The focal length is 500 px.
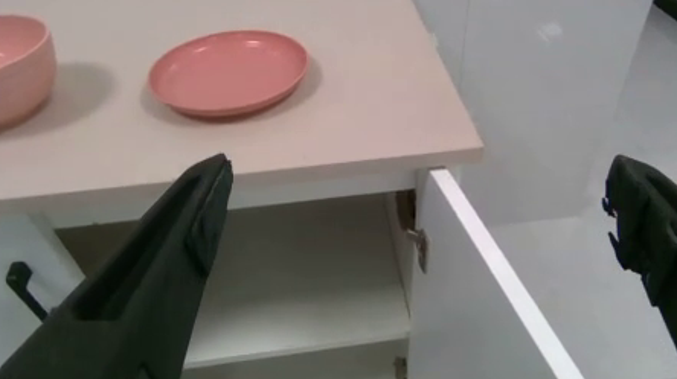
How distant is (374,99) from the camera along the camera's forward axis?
509mm

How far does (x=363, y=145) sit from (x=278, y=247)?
1.385 ft

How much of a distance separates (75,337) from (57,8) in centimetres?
81.5

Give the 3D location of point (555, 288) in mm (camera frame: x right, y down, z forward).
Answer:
(536, 245, 1184)

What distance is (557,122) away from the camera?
1.237 metres

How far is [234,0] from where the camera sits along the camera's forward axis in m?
0.726

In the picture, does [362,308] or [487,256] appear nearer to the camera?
[487,256]

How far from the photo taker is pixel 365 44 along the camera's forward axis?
1.958ft

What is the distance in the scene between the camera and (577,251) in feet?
4.096

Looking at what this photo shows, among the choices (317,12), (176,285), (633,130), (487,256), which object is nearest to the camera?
(176,285)

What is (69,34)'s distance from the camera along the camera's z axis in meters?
0.681

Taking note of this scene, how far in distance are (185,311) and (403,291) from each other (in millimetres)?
680

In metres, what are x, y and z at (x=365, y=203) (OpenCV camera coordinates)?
(0.048, 0.024, 0.884)

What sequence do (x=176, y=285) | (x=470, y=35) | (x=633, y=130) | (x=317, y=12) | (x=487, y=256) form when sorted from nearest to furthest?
(x=176, y=285) < (x=487, y=256) < (x=317, y=12) < (x=470, y=35) < (x=633, y=130)

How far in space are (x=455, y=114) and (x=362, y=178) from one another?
11.1 centimetres

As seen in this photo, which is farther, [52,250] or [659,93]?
[659,93]

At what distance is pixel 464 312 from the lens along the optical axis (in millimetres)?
450

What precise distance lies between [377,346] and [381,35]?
2.013 feet

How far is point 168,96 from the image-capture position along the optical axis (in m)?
0.538

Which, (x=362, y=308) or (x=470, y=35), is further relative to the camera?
(x=470, y=35)

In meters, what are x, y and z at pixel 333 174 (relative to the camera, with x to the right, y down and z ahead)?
(-0.004, -0.014, 0.444)

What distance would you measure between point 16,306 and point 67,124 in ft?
0.672

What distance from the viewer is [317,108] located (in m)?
0.504
